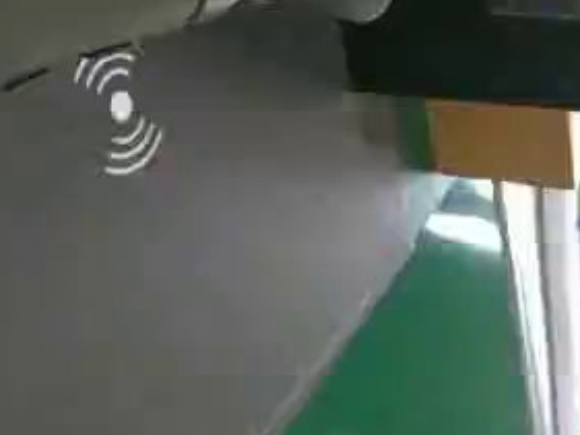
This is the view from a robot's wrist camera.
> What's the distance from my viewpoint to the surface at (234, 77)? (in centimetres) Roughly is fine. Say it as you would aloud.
forty-four centimetres
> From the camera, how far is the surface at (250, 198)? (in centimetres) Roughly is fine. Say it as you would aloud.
forty-six centimetres
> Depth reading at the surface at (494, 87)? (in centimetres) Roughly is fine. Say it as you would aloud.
forty-six centimetres
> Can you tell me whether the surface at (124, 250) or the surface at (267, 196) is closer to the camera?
the surface at (124, 250)
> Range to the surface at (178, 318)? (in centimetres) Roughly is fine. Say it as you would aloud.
forty-two centimetres
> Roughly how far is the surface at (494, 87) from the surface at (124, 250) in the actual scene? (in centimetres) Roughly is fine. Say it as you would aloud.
twenty centimetres
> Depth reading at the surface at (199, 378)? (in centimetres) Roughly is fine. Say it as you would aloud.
forty-four centimetres
